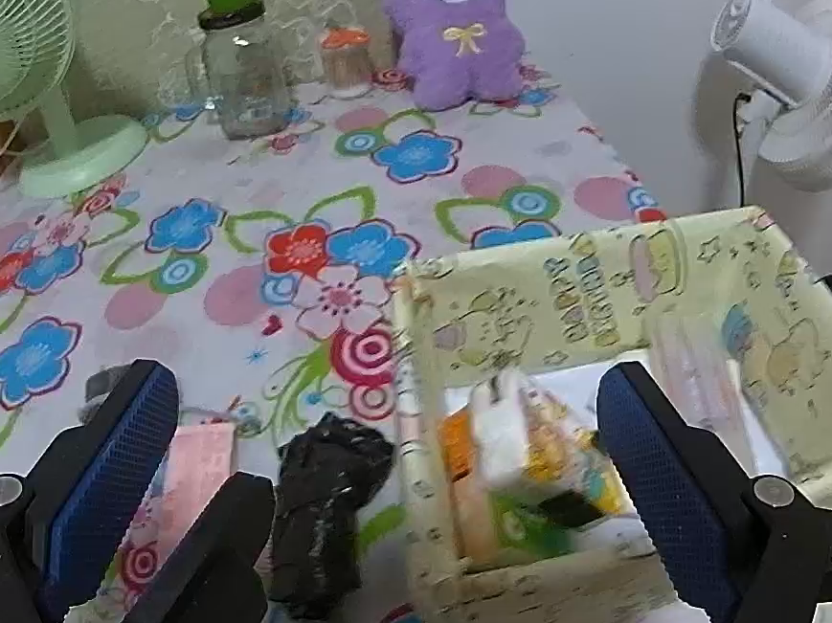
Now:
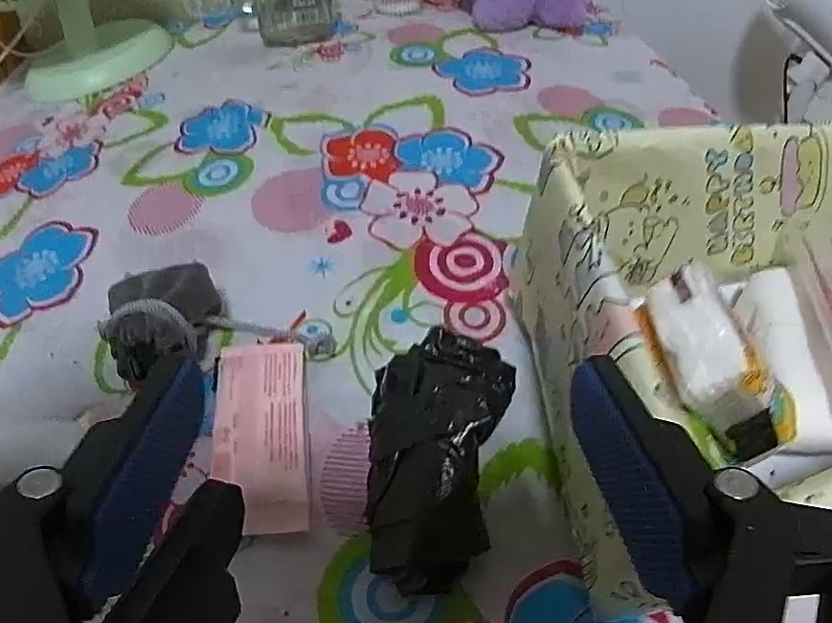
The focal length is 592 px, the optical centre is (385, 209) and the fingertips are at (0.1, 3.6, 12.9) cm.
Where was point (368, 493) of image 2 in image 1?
[272, 541]
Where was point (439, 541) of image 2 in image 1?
[316, 580]
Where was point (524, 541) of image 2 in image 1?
[391, 583]
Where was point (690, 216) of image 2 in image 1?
[541, 314]
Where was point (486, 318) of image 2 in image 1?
[383, 399]
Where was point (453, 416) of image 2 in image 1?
[331, 486]
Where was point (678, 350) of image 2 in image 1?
[482, 444]
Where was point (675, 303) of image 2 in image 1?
[487, 405]
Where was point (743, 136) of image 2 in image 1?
[583, 243]
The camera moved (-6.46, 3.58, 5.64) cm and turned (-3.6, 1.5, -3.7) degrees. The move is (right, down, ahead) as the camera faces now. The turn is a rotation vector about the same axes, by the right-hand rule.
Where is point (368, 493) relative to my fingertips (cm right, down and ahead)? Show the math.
Same point in image 1: (272, 541)
Lens distortion: too large to triangulate
Depth by eye ≈ 20.0 cm
Right of the camera ≈ -0.6 cm
Down from the camera ≈ 10.5 cm
From the fingertips = (right, down, depth) − fingertips = (-0.6, 10.5, 20.0) − (0.1, 3.6, 12.9) = (-0.7, 6.9, 7.1) cm
Is that point where the fingertips would close? no
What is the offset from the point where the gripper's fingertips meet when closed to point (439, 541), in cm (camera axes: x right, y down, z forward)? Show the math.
Same point in image 1: (316, 580)
Lens distortion: too large to triangulate
Depth by eye ≈ 16.9 cm
Right of the camera ≈ 1.8 cm
Down from the camera ≈ 10.7 cm
From the fingertips = (right, down, depth) − fingertips = (1.8, 10.7, 16.9) − (0.1, 3.6, 12.9) = (1.7, 7.1, 4.0) cm
Is that point where the fingertips would close? no
